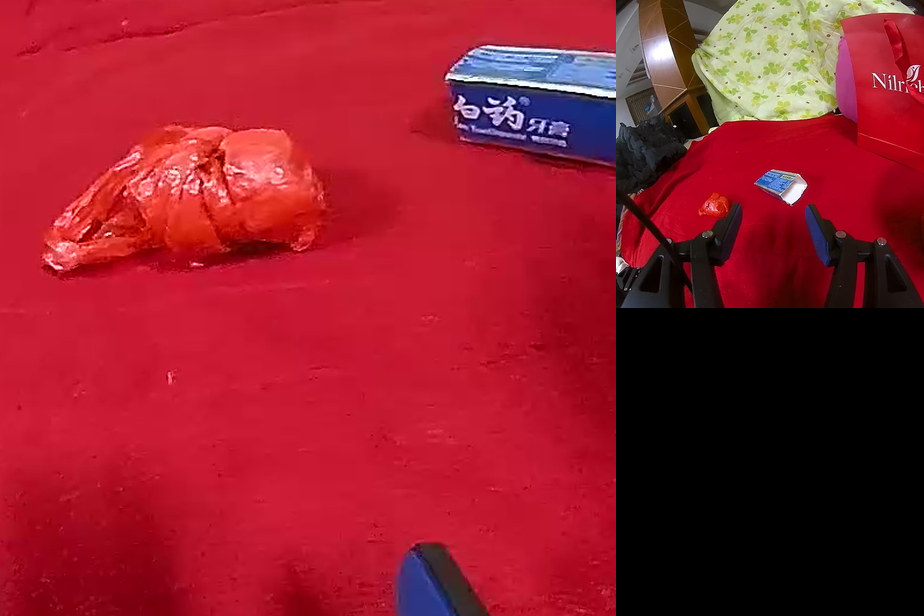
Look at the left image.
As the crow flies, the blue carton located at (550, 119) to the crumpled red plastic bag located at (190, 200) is 15.4 cm.
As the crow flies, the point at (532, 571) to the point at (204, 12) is 47.5 cm.
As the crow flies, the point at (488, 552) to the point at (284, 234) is 13.7 cm.
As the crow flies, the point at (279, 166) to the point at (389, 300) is 6.0 cm.
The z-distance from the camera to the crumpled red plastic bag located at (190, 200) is 24.9 cm.
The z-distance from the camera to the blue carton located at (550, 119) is 28.3 cm.
